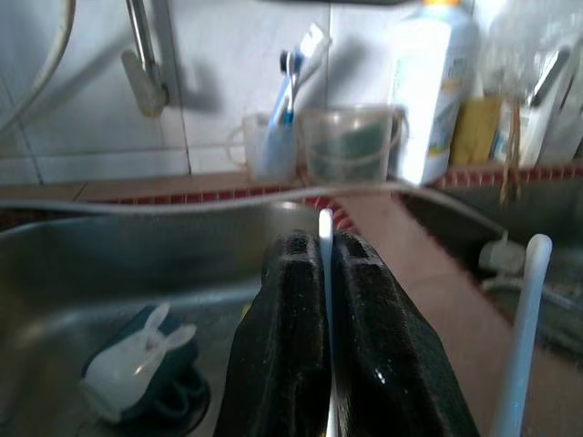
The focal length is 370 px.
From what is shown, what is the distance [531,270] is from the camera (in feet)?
0.294

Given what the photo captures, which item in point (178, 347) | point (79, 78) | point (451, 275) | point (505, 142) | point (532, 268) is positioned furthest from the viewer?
point (505, 142)

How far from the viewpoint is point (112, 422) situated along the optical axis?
35.8 cm

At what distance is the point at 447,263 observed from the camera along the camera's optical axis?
1.107ft

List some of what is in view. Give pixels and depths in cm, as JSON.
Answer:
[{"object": "thin white utensil handle", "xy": [325, 238], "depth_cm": 8.9}]

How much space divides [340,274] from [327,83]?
456 mm

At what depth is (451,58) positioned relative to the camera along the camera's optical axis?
406mm

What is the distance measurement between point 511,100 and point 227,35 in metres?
0.380

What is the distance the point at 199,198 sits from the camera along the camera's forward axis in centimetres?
45.2

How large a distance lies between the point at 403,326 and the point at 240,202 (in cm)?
39.5

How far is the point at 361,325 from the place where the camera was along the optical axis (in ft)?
0.202

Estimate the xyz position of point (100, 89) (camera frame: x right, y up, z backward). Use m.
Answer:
(-0.229, 0.153, -0.437)

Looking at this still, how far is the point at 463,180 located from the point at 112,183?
476 mm

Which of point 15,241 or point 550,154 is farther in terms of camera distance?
point 550,154

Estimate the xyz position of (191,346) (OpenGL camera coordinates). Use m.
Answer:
(-0.110, -0.141, -0.399)

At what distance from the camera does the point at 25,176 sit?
467 mm

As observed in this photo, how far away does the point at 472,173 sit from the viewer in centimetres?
52.4

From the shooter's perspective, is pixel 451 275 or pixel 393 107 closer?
pixel 451 275
